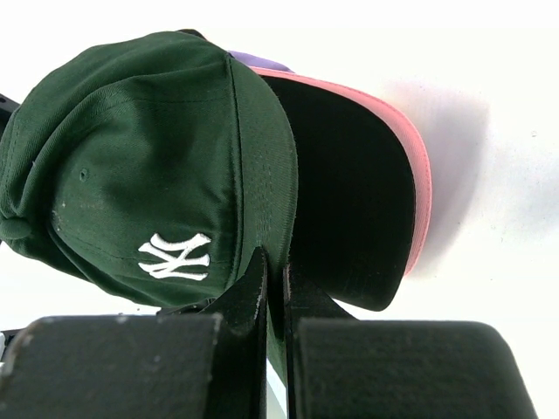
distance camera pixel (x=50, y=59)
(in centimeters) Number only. 67
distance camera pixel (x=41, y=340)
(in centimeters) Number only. 3
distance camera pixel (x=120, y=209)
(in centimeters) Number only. 19
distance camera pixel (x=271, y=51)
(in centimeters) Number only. 51
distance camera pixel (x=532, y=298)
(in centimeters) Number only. 18
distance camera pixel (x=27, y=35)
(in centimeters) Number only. 65
